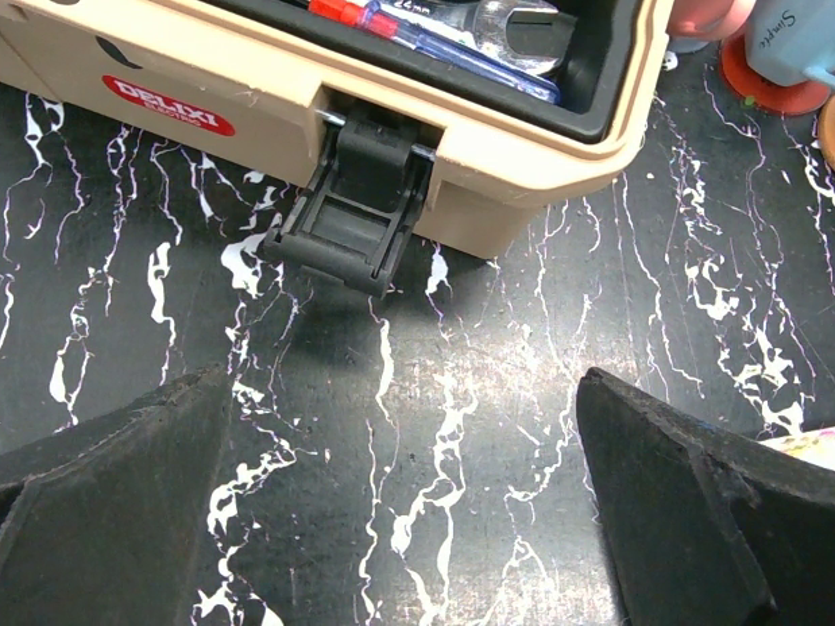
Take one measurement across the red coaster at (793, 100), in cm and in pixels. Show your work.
Physical size ~ 8.0 cm
Opposite edges: (720, 54), (814, 110)
Size in the image = sqrt((814 - 720)**2 + (110 - 54)**2) = 109 px
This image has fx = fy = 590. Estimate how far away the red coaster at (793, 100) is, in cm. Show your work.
Depth = focal length * physical size / size in the image = 590 * 8.0 / 109 = 43.3 cm
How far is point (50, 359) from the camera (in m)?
0.35
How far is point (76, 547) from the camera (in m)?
0.08
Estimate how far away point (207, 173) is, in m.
0.39
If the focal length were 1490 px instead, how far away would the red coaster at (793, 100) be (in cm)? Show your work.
Depth = focal length * physical size / size in the image = 1490 * 8.0 / 109 = 109.4 cm
